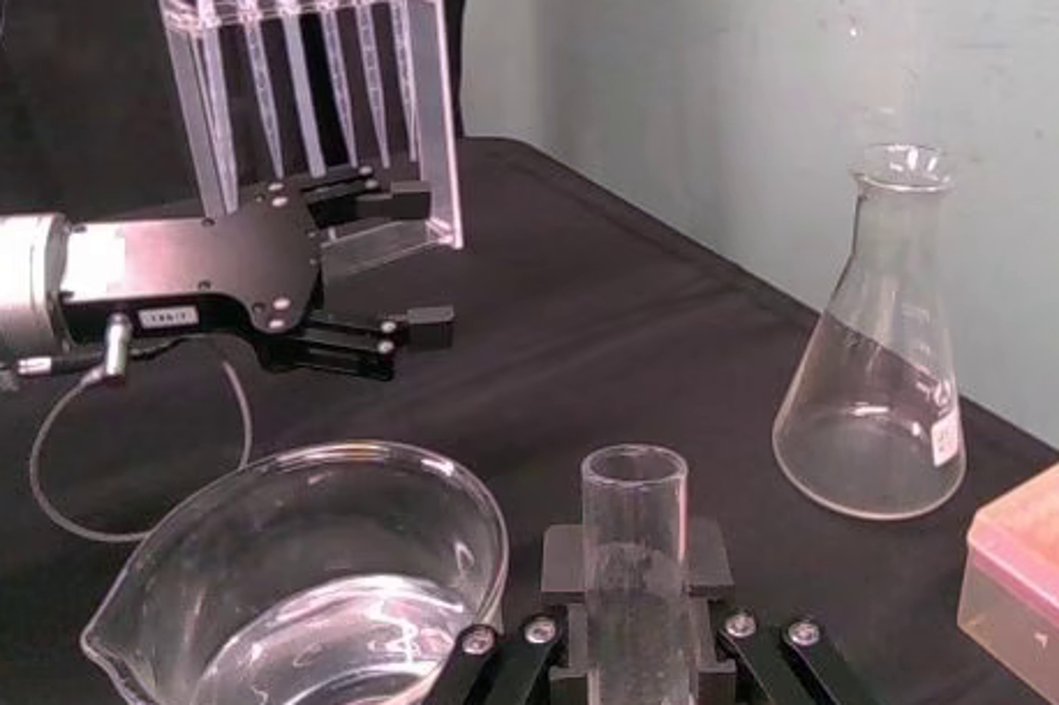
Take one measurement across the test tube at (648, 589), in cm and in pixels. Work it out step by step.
Physical span ~ 1.6 cm
Edges: (586, 591), (685, 589)
Span in the image = sqrt((685 - 586)**2 + (591 - 589)**2) = 99 px
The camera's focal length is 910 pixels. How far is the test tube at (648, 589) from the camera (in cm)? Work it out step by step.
Distance = focal length * physical span / span in the image = 910 * 1.6 / 99 = 14.7 cm
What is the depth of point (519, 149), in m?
0.83
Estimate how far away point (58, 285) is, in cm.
34.8
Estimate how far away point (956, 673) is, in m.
0.33
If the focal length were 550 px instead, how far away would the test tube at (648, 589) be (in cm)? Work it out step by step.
Distance = focal length * physical span / span in the image = 550 * 1.6 / 99 = 8.9 cm
